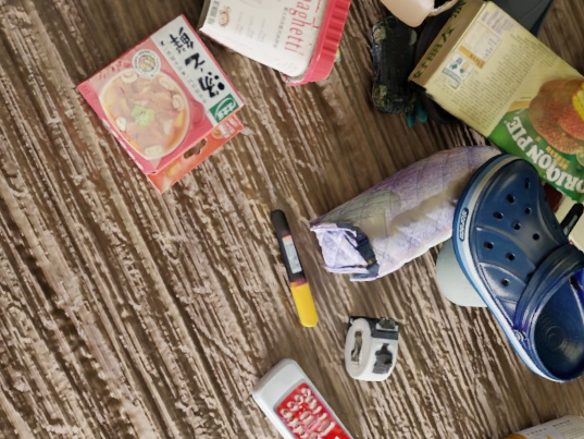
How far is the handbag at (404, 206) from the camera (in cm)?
102.1
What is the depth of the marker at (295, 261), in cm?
101.3
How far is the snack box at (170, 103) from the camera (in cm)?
93.3
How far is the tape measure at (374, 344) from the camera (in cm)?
102.8
